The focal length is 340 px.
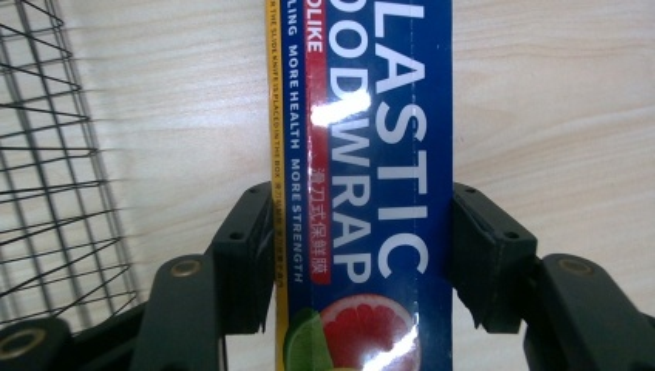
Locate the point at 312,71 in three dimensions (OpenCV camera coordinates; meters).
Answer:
(-0.004, -0.029, 0.086)

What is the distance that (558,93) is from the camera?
157 mm

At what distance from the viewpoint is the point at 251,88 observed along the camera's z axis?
145 mm

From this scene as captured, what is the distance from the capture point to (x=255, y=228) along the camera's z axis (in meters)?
0.078

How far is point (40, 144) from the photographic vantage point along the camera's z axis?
0.463ft

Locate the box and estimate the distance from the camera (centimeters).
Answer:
[363, 116], 8.7 centimeters

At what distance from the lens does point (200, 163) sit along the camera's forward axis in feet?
0.482

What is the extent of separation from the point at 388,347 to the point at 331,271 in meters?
0.025

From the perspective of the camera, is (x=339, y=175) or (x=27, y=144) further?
(x=27, y=144)

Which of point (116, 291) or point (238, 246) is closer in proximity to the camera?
point (238, 246)

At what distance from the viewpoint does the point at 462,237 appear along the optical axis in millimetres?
85

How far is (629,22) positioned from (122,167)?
240mm

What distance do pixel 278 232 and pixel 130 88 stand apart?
0.339 ft

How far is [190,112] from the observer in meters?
0.144

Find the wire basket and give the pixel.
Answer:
(47,155)

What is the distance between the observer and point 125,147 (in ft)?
0.472

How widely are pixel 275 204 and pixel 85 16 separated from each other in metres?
0.123

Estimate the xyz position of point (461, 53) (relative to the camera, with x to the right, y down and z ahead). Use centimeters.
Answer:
(6.0, -6.0, 15.0)

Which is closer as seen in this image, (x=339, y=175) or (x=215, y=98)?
(x=339, y=175)
